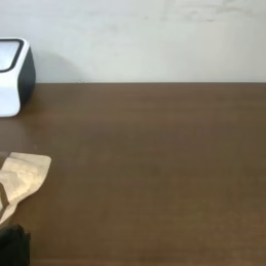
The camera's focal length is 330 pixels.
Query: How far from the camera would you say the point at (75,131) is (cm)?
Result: The depth is 49.7 cm.
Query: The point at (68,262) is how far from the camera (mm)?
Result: It's roughly 302 mm from the lens.
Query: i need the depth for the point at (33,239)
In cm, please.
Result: 32.8 cm, roughly.
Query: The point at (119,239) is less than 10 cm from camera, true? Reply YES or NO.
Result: NO.
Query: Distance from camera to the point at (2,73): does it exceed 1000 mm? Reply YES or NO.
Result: NO.
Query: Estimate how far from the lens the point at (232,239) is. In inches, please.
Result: Close to 12.0 in.
